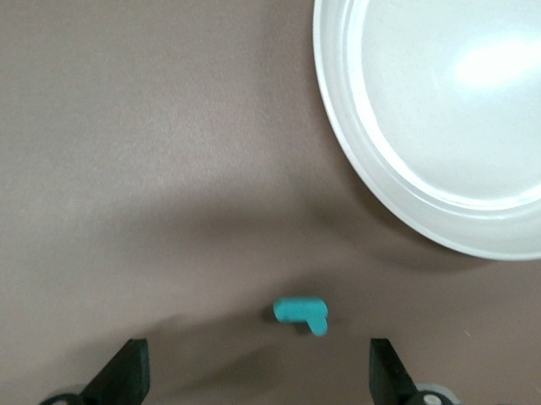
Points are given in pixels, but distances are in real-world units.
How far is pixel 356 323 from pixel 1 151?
185 mm

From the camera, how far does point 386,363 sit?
0.410ft

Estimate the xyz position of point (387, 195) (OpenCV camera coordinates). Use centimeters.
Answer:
(5.6, -0.3, 17.7)

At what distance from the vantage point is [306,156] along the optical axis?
186 mm

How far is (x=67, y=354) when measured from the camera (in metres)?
0.174

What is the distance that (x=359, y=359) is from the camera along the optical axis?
0.194 m

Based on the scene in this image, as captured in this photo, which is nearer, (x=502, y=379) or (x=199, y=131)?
(x=199, y=131)

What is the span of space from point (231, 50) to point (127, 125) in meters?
0.060

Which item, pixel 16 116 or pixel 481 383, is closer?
pixel 16 116

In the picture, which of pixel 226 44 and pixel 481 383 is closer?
pixel 226 44

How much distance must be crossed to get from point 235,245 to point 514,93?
16.6cm

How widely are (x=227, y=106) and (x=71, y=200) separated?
0.083 meters

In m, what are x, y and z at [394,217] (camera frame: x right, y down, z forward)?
(0.065, 0.008, 0.195)

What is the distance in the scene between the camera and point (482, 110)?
19.2 cm

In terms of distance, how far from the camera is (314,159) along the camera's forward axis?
0.186m

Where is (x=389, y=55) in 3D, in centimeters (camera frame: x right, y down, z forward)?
(5.9, -7.2, 18.2)

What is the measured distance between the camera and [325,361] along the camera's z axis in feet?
0.629

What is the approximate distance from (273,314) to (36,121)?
141mm

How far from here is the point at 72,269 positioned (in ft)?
0.568

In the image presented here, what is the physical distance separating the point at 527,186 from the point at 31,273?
25.3 centimetres

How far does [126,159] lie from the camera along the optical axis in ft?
0.571
